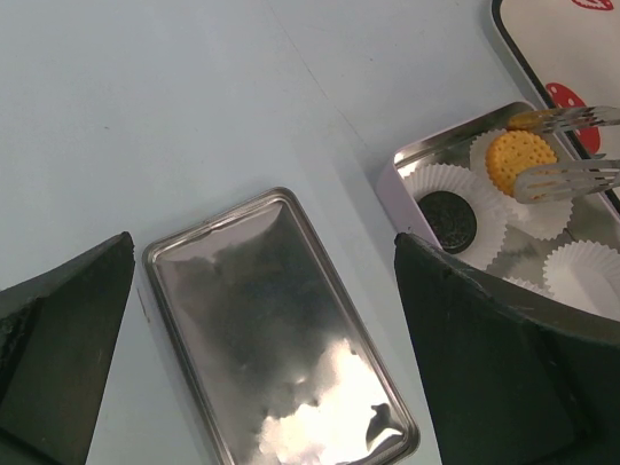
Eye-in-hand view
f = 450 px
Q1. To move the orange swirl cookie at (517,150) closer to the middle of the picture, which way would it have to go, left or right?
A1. Left

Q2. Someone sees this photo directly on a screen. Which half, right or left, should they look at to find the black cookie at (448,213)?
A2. Right

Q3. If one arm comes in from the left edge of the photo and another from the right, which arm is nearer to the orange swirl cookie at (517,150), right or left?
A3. Right

